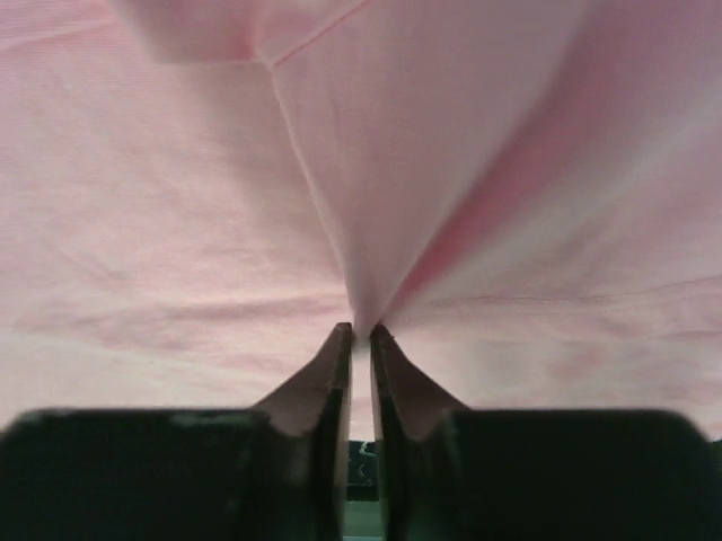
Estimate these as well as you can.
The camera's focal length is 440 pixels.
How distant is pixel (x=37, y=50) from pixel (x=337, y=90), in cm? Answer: 7.4 cm
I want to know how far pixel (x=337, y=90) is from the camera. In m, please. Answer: 0.110 m
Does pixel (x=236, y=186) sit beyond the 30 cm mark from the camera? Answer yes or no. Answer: No
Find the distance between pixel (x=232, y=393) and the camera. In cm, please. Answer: 23.8 cm
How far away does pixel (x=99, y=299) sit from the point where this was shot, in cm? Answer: 18.4 cm
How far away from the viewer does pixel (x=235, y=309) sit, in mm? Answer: 182 mm
